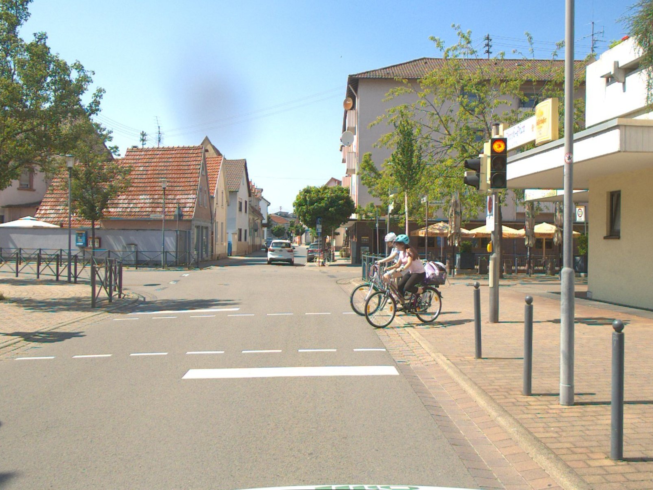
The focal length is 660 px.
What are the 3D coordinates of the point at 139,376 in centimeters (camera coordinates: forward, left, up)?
(741, 209, -140)

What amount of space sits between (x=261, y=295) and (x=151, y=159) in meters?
30.1

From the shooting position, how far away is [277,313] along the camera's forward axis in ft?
42.7

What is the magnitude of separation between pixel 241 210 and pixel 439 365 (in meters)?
59.0

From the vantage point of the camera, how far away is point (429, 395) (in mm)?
6453

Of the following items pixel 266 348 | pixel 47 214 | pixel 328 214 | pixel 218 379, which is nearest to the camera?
pixel 218 379

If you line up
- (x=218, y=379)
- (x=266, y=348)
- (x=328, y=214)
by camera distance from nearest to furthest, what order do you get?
(x=218, y=379), (x=266, y=348), (x=328, y=214)

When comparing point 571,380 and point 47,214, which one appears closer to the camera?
point 571,380

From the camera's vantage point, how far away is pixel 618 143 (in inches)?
407

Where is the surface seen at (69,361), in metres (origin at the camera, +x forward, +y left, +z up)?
(8.55, 3.31, -1.43)

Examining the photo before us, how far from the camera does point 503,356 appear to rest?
26.5 feet

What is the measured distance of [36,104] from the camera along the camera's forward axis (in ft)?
52.2

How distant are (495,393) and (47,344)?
706 cm

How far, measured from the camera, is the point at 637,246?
44.5 feet

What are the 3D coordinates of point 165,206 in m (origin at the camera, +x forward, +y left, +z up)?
(43.07, 10.52, 2.38)

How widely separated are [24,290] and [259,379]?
15899 mm

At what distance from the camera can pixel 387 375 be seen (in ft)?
23.7

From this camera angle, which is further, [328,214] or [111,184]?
[328,214]

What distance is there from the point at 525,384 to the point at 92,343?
638 centimetres

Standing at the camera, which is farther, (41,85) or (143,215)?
(143,215)

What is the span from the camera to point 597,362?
24.7 ft

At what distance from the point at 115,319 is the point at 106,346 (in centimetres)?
357

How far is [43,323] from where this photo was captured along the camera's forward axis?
12141 mm
